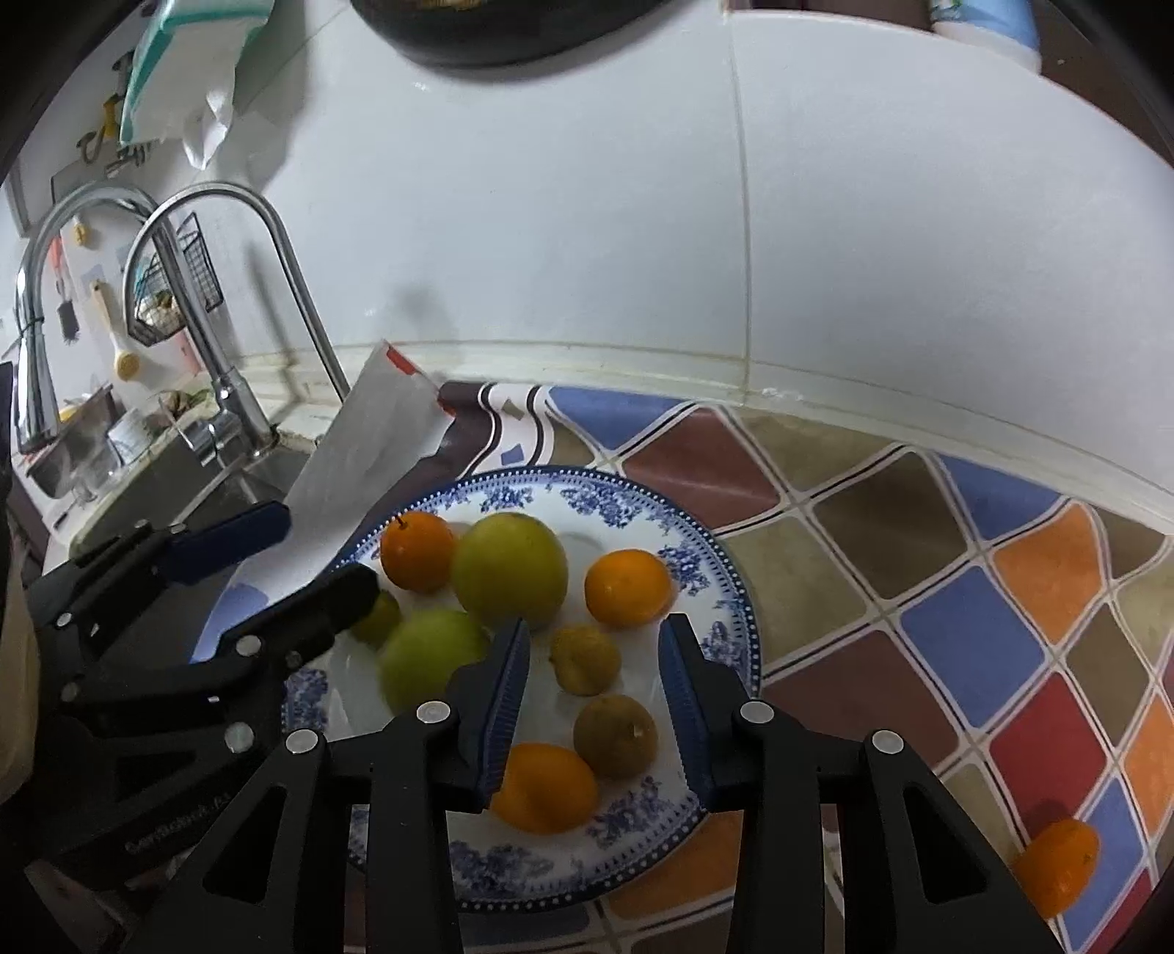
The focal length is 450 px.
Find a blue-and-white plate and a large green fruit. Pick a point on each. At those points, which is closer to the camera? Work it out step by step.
Blue-and-white plate: pixel (503, 869), depth: about 11.1 cm
Large green fruit: pixel (507, 564), depth: about 17.0 cm
Comparison: 11.1 < 17.0
Closer to the camera: blue-and-white plate
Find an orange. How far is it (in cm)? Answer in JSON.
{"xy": [548, 793], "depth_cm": 11.6}
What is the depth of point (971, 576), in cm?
16.8
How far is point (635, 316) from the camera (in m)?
0.235
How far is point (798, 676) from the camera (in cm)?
15.8
